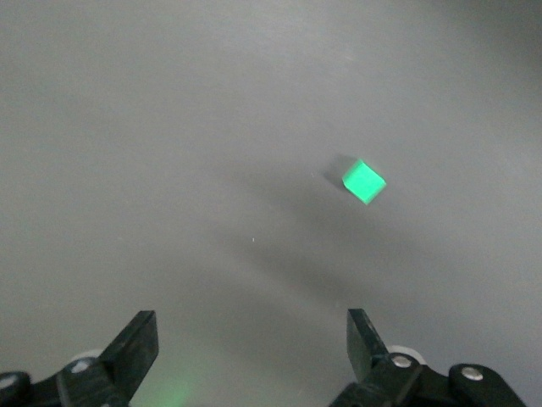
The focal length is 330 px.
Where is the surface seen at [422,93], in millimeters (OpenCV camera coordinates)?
(179, -136, 392)

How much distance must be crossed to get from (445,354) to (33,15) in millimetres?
735

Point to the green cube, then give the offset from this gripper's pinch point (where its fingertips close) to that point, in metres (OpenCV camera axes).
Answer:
[364,182], offset (0.126, -0.093, 0.254)

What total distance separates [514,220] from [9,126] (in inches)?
27.58

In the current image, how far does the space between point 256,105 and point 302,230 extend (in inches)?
7.04

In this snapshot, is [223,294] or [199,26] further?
[223,294]

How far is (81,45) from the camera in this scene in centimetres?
41.7

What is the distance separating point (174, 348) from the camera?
1.798ft

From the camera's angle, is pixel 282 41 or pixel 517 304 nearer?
pixel 282 41

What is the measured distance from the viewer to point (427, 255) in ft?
1.48

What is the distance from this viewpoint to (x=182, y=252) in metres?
0.49

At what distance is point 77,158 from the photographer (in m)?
0.46

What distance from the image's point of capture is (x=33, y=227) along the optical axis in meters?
0.51

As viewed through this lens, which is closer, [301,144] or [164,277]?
[301,144]

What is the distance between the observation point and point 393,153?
41.6cm

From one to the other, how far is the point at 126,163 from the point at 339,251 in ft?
1.06

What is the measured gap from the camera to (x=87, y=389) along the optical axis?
9.2 centimetres

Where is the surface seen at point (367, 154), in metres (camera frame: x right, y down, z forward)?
(0.120, -0.067, 0.421)
